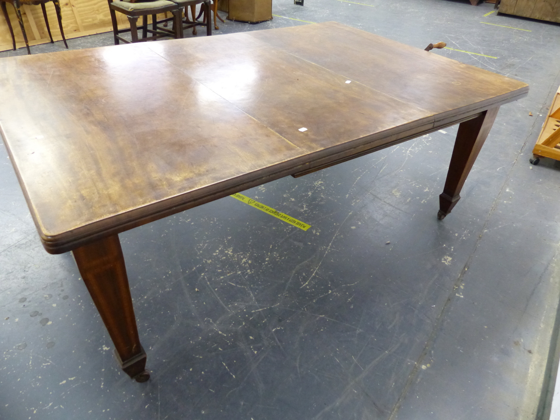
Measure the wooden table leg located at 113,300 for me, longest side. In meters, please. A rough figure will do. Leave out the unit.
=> 0.6
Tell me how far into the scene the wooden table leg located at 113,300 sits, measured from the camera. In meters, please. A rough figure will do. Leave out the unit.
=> 1.9
